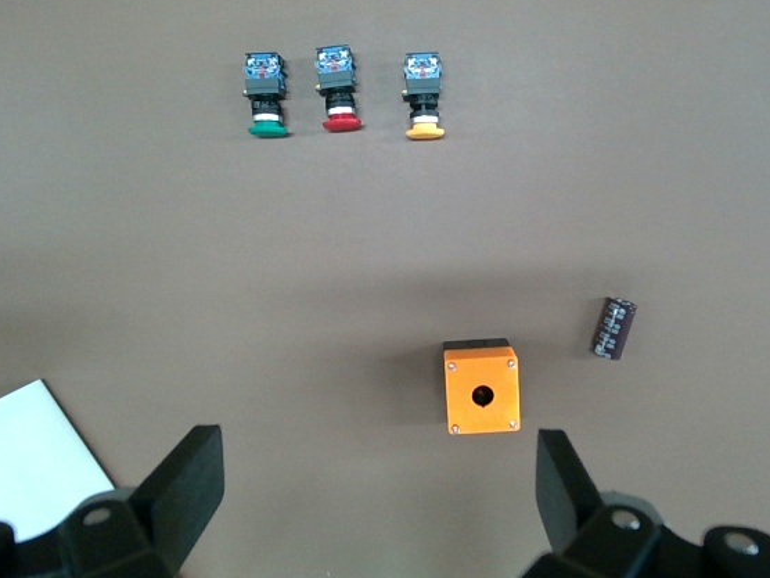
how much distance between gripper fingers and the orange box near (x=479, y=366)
Approximately 374 mm.
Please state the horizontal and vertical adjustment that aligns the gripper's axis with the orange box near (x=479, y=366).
Right: 73 mm; down: 99 mm.
